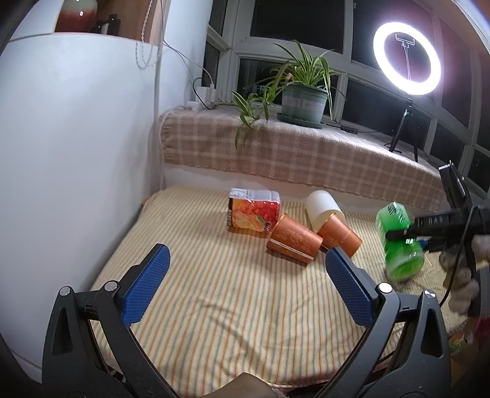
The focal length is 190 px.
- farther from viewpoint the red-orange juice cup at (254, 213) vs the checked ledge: The checked ledge
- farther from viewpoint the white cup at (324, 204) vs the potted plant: The potted plant
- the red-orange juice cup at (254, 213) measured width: 94 millimetres
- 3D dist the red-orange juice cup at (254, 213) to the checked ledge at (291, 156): 178 millimetres
